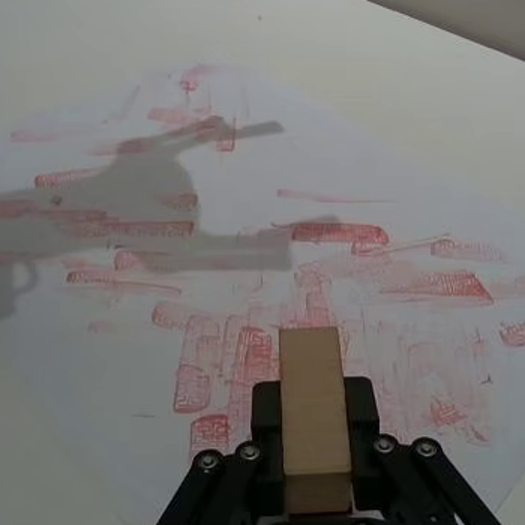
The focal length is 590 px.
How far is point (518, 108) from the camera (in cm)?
33.8
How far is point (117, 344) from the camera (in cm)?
20.8
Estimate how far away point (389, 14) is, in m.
0.430
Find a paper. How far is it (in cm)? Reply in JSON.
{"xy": [312, 158], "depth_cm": 29.5}
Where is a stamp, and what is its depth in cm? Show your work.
Pixel: (312, 375)
Edge pixels: (280, 422), (346, 420)
Size in pixels = √((346 - 280)² + (422 - 420)²) = 66 px
Physical size ≈ 1.7 cm
Depth = focal length · physical size / size in pixels = 590 · 1.7 / 66 = 15.2 cm
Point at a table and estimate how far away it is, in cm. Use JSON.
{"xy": [0, 9], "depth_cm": 41.2}
